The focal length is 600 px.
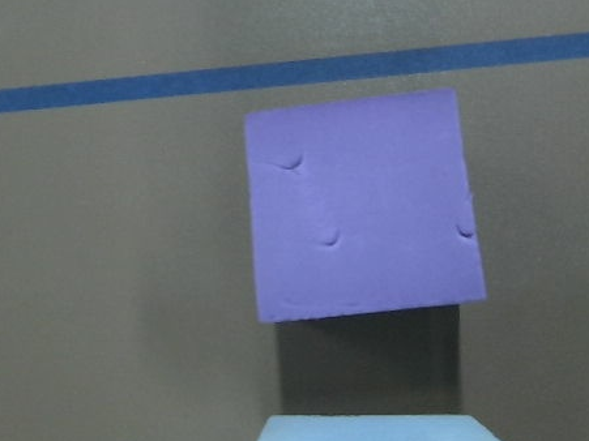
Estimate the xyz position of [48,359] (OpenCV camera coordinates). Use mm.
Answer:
(-93, 53, 236)

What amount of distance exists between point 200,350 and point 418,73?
0.441ft

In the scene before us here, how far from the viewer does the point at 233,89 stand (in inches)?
9.50

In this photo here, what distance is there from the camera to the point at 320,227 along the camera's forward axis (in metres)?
0.167

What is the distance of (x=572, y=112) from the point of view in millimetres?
220

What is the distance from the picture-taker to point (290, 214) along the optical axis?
0.168m

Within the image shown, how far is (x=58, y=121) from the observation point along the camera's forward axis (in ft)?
0.820

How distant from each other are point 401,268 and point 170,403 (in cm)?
11.3

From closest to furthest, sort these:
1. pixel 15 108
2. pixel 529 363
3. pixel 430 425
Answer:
1. pixel 430 425
2. pixel 529 363
3. pixel 15 108

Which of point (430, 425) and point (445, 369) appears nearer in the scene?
point (430, 425)

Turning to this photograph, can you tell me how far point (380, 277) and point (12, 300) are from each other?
156 mm

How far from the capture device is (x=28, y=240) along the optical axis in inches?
9.61

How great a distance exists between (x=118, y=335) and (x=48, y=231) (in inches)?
2.00

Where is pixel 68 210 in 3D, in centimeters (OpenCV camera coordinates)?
(-8.9, -0.4, 24.4)

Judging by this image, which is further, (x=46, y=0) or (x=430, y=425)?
(x=46, y=0)

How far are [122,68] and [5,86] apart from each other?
50 millimetres

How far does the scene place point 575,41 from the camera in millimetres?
224

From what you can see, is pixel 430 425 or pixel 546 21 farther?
pixel 546 21

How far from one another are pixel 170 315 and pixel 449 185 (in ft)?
0.398

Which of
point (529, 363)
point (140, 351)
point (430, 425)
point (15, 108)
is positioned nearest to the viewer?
point (430, 425)

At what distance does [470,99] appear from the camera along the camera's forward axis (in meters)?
0.227

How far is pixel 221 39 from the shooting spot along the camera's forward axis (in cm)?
24.5

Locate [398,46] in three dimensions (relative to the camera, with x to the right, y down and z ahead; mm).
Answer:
(41, -69, 234)
